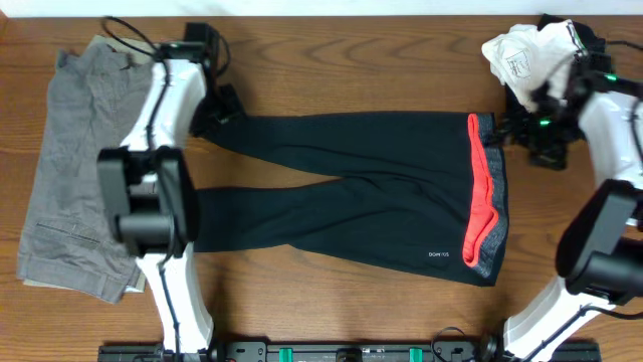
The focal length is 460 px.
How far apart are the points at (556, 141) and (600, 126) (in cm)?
16.3
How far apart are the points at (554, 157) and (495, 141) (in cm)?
10.0
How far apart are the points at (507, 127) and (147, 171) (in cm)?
59.2
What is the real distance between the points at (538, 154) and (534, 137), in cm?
3.5
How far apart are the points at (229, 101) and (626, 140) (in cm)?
61.2
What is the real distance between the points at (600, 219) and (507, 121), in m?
0.357
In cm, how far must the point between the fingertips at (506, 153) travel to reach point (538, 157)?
9.4
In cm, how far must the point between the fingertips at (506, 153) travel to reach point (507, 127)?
9.6
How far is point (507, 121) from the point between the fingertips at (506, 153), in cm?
9.8
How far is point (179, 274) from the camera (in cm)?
58.7
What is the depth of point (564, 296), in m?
0.541
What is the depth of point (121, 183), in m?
0.515
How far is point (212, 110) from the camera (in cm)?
78.7
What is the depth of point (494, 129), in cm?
83.5
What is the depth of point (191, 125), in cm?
82.5
